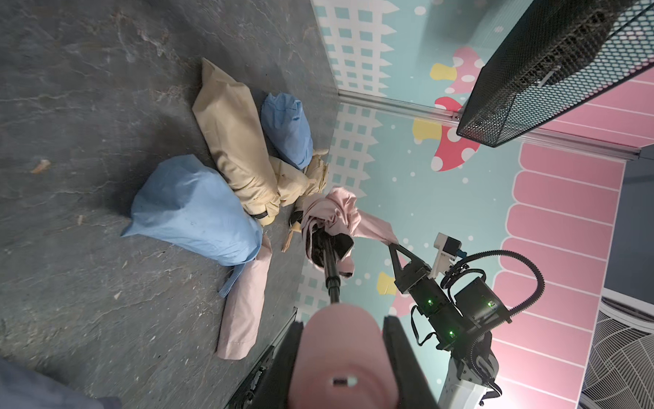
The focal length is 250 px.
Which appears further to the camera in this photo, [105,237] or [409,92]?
[409,92]

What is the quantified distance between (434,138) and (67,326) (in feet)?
2.92

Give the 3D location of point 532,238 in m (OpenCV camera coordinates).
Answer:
(0.658, 0.100, 0.755)

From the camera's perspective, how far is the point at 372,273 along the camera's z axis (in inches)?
33.42

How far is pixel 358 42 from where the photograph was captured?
581 mm

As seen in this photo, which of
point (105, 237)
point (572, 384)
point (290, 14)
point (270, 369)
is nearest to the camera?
point (270, 369)

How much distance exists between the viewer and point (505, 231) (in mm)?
770

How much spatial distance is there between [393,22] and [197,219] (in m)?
0.52

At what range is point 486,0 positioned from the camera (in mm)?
390

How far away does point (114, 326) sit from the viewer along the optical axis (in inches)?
8.51

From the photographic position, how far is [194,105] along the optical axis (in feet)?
0.75

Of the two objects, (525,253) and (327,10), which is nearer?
(327,10)

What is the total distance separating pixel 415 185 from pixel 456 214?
0.16 meters

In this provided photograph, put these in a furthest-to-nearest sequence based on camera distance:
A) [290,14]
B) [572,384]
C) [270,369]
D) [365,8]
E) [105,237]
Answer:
[572,384], [365,8], [290,14], [105,237], [270,369]

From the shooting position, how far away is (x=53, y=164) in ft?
0.49

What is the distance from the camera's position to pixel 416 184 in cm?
82.7

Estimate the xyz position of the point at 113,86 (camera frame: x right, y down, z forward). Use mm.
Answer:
(-142, -74, 170)

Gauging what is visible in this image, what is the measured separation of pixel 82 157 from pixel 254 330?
1.054ft

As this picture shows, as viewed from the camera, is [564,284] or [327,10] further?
[564,284]

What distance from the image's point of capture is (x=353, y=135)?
0.87 metres

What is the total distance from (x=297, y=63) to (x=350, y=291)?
68.4 centimetres

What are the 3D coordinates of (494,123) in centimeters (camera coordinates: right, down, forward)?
(28.9, -13.2, 40.5)

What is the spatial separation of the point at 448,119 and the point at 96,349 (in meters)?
0.91
